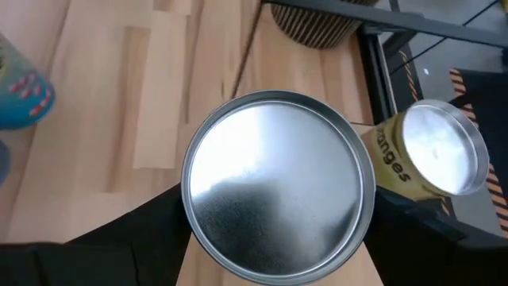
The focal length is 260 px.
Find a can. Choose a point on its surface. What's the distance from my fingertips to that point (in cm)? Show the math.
Where the fingertips would meet: at (278, 187), depth ≈ 10.9 cm
Can: at (278, 187), depth ≈ 10.5 cm
Forward = object depth - fingertip depth = 10.5 - 10.9 = -0.4 cm
Right of the fingertips ≈ -0.1 cm
Down from the fingertips ≈ -0.1 cm
Total distance = sqrt(forward^2 + right^2 + down^2) = sqrt((-0.4)^2 + (-0.1)^2 + (-0.1)^2) = 0.4 cm
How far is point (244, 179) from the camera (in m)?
0.104
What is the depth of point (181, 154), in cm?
27.5
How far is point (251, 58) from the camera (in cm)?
33.6
